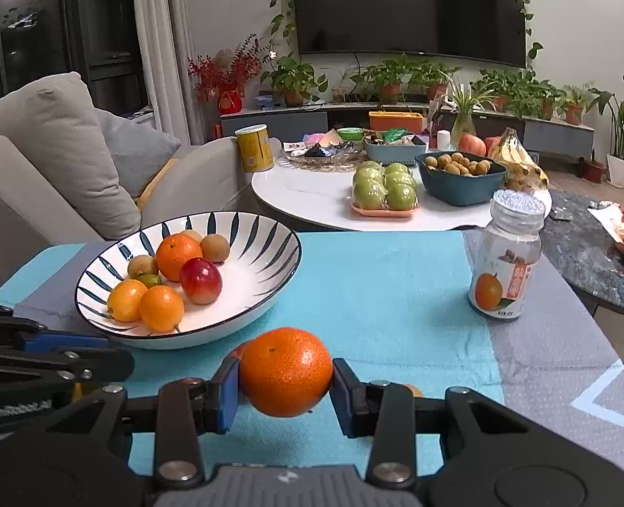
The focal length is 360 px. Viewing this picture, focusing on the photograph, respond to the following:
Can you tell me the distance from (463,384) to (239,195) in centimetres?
91.3

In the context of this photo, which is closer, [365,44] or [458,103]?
[458,103]

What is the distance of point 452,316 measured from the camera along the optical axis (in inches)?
9.92

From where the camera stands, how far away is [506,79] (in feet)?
6.90

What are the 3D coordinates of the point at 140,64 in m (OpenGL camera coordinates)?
(-1.080, 1.257, -1.951)

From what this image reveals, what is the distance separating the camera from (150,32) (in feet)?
5.81

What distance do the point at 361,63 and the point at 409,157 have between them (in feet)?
5.56

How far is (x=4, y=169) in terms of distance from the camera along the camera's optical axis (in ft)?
1.21

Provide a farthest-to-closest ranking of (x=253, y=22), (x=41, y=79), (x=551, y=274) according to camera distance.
1. (x=253, y=22)
2. (x=41, y=79)
3. (x=551, y=274)

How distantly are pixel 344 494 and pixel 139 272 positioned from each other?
276 mm

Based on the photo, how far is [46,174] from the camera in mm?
459

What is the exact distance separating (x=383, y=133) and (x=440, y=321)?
0.91 m

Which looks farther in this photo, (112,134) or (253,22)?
(253,22)

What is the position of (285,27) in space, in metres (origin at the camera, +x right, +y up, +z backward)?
(-0.151, 1.523, -2.105)

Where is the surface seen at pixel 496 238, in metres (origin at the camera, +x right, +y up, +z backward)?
(0.126, 0.012, -0.226)

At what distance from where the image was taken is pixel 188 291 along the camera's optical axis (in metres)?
0.26

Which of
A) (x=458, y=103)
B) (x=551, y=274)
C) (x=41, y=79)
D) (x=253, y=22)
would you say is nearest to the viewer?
(x=551, y=274)

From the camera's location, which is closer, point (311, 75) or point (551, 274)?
point (551, 274)

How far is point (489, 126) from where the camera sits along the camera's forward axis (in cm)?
219.1

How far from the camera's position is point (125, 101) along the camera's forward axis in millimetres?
1940

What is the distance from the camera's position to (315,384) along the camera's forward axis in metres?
0.12

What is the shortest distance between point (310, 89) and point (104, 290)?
7.402 ft

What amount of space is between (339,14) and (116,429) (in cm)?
257.5
